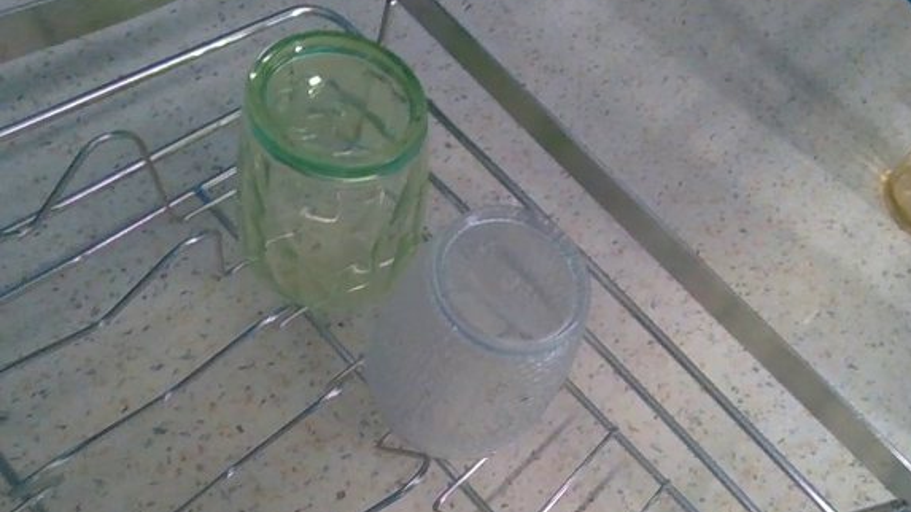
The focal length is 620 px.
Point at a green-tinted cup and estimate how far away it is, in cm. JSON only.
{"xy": [336, 166], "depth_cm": 18.1}
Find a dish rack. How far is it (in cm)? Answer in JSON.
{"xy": [636, 213], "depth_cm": 19.6}
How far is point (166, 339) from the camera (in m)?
0.254
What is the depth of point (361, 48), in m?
0.199
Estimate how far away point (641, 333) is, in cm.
30.8
